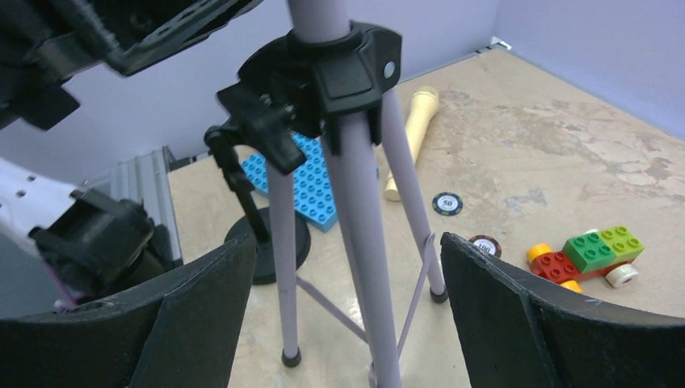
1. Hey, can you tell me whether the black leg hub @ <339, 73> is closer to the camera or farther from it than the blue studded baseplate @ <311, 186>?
Closer.
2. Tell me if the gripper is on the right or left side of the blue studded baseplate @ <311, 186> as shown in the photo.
Right.
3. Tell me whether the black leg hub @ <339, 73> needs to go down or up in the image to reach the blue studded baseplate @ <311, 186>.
Down.
